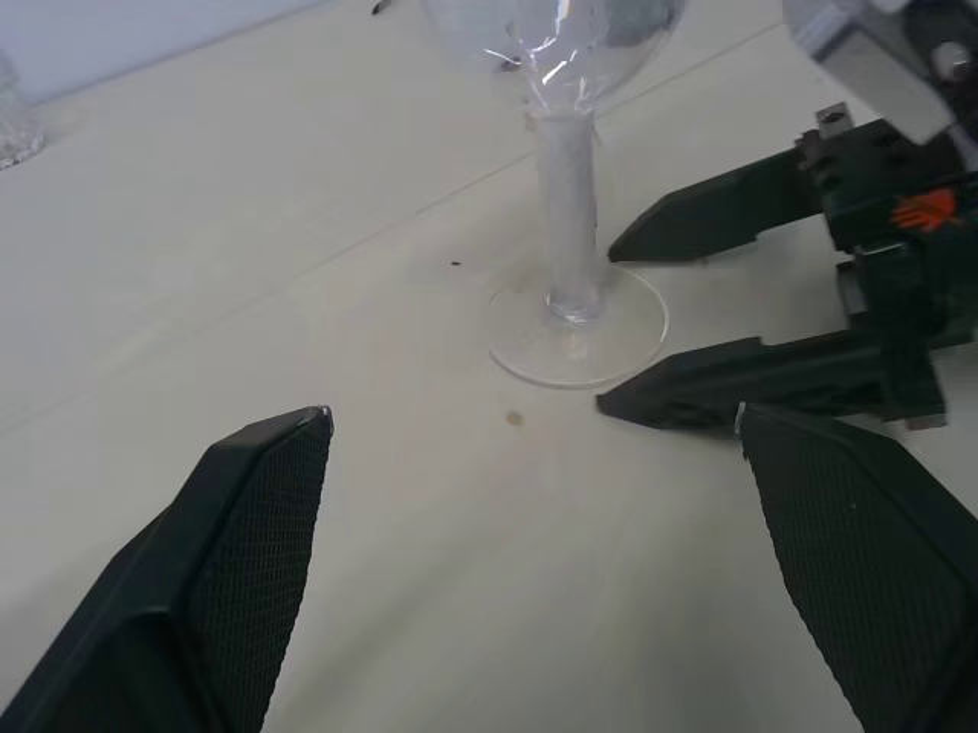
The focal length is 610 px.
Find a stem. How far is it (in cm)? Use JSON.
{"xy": [566, 138], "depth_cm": 16.1}
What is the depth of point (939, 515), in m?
0.063
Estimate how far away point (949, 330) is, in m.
0.148
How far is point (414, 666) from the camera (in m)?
0.138
